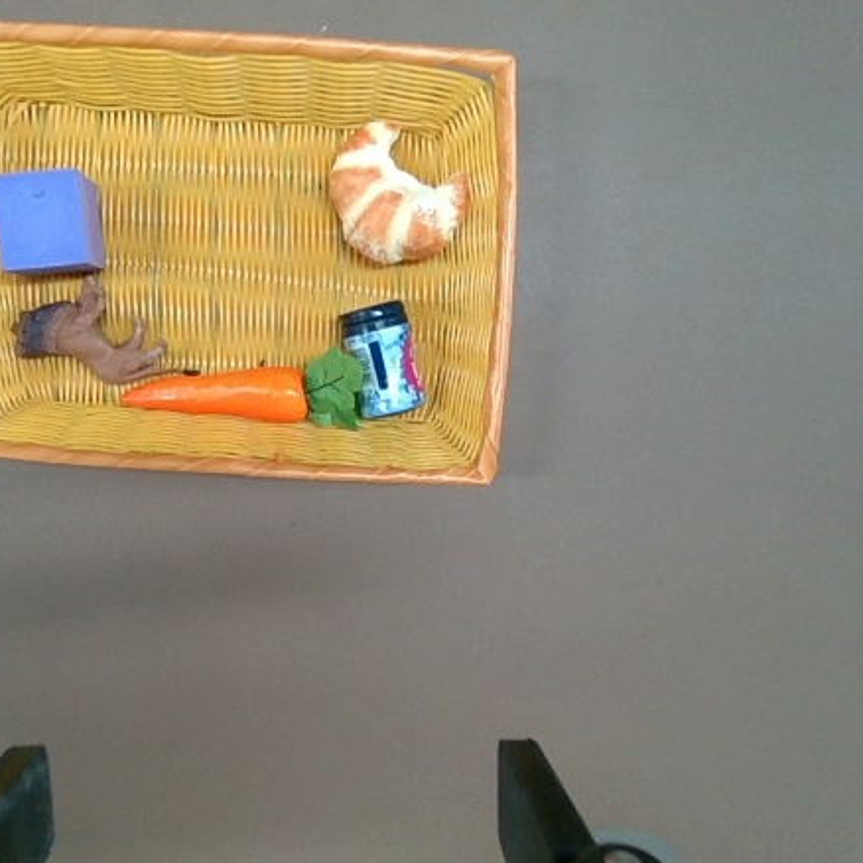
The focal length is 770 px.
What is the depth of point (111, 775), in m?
0.643
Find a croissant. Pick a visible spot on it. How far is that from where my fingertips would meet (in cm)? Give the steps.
Where the fingertips would meet: pixel (277, 753), depth: about 16.4 cm
Croissant: pixel (398, 217), depth: about 52.0 cm
Ahead = object depth - fingertip depth = 52.0 - 16.4 = 35.6 cm
Right of the fingertips: about 6.0 cm
Down from the fingertips: about -23.6 cm
Straight-line distance = sqrt(ahead^2 + right^2 + down^2) = sqrt(35.6^2 + 6.0^2 + (-23.6)^2) = 43.1 cm
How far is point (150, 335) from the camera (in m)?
0.580
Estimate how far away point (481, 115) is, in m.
0.512
